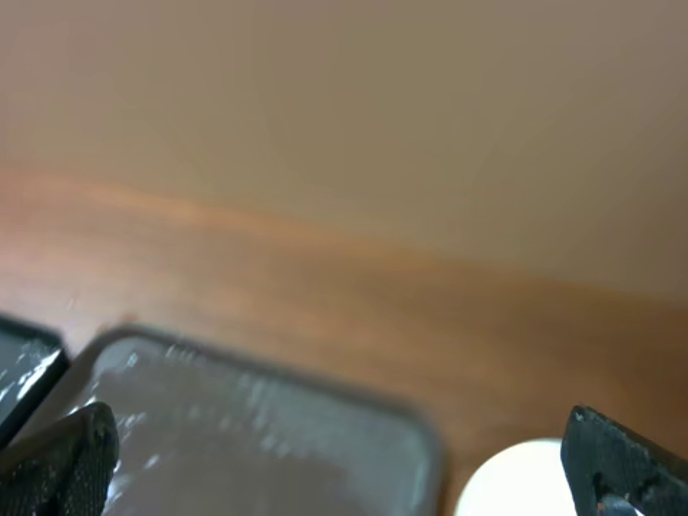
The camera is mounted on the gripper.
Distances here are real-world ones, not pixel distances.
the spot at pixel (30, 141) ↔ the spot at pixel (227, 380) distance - 52.3 cm.
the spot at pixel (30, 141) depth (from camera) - 72.2 cm.
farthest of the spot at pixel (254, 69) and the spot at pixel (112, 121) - The spot at pixel (112, 121).
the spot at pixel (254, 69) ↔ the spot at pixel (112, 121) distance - 25.1 cm.
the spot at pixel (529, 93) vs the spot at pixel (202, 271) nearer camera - The spot at pixel (529, 93).
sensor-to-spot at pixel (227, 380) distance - 52.5 cm.
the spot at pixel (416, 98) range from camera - 50.5 cm.
